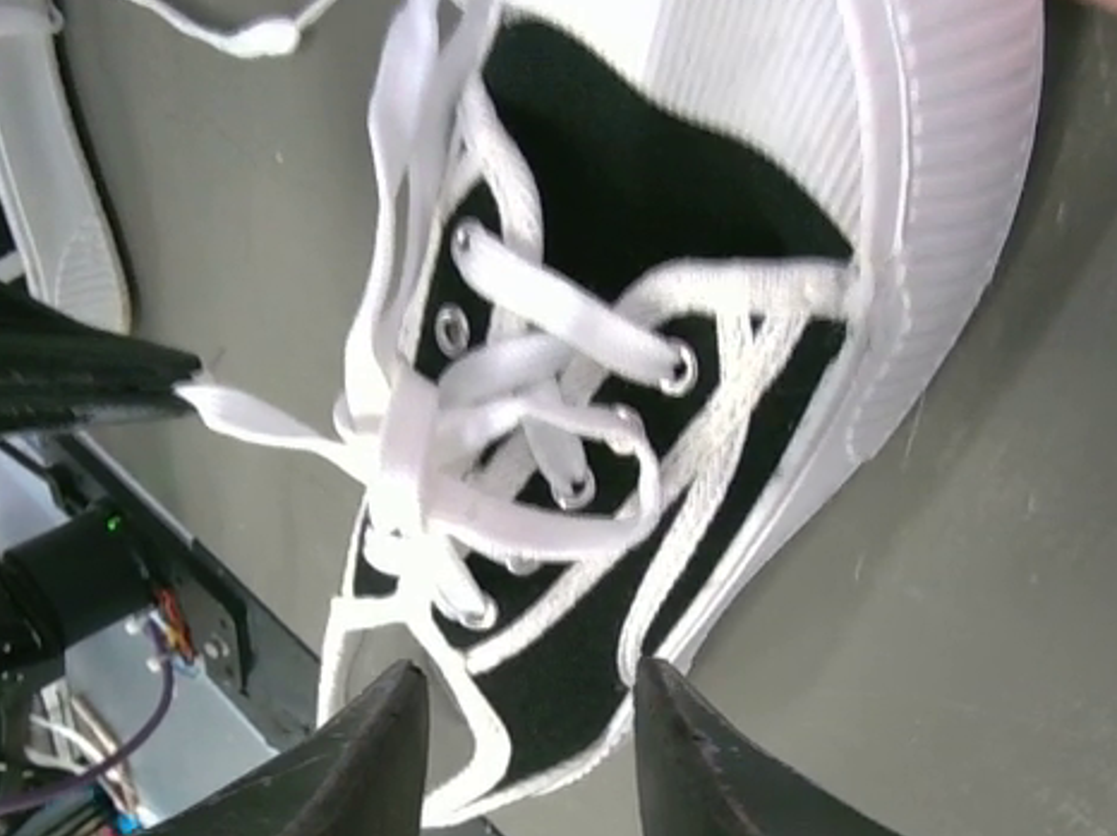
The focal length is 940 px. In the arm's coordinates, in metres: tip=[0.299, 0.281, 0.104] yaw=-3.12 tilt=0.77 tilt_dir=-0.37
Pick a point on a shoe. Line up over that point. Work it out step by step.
Shoe: at (710, 195)
Where the gripper would land: (683, 562)
Gap right in the picture ~ -0.006 m (measured in the arm's xy plane; from this camera angle, the point appears right of the landing spot)
Gap up in the picture ~ 0.064 m
Picture right, in the arm's axes = (cos(yaw), sin(yaw)) = (cos(-3.12), sin(-3.12)) = (-1.000, -0.022)
Picture up, in the arm's axes = (-sin(yaw), cos(yaw)) = (0.022, -1.000)
Move = gap right * picture right + gap up * picture up = -0.006 * (-1.000, -0.022) + 0.064 * (0.022, -1.000) = (0.007, -0.064) m
Target = tip + move = (0.299, 0.281) + (0.007, -0.064) = (0.306, 0.217) m
Length of the move = sqrt(0.007**2 + (-0.064)**2) = 0.064 m
Lined up before moving (within 0.02 m)? 0.064 >= 0.02, so no
